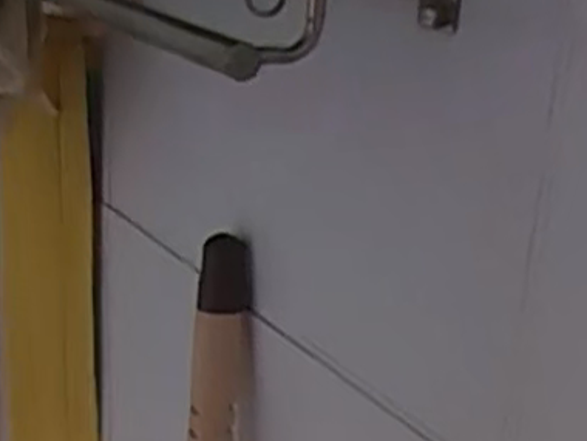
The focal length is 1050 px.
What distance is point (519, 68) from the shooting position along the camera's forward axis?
55.3 centimetres

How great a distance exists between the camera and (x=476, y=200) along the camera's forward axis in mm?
657

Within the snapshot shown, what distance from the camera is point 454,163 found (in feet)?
2.08

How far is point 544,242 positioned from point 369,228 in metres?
0.12

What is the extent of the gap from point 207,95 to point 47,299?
319 millimetres

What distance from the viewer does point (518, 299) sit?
70.6 centimetres

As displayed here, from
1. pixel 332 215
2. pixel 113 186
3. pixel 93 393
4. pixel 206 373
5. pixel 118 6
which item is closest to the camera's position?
pixel 118 6

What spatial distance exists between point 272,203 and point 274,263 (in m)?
0.05

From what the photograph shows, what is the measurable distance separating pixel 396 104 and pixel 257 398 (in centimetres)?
21.3

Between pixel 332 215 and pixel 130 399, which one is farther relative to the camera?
pixel 130 399

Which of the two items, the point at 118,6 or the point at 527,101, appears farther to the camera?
the point at 527,101

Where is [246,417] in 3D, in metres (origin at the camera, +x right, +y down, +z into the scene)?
(-0.031, 0.129, 0.694)

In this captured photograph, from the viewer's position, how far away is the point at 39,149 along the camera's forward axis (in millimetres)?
850

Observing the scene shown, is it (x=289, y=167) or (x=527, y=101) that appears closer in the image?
(x=527, y=101)

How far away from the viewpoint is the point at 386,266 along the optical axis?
728 millimetres

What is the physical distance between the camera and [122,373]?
2.991 ft

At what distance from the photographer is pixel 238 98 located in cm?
68.1

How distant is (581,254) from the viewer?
2.195ft

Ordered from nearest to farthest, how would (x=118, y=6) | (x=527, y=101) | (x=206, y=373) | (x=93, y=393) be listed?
(x=118, y=6) → (x=527, y=101) → (x=206, y=373) → (x=93, y=393)

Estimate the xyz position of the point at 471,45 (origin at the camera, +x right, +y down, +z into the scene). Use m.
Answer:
(0.093, -0.091, 0.546)

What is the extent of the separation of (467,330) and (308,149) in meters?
0.18

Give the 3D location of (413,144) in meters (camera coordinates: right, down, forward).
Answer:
(0.072, -0.046, 0.630)

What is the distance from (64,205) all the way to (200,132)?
0.575ft
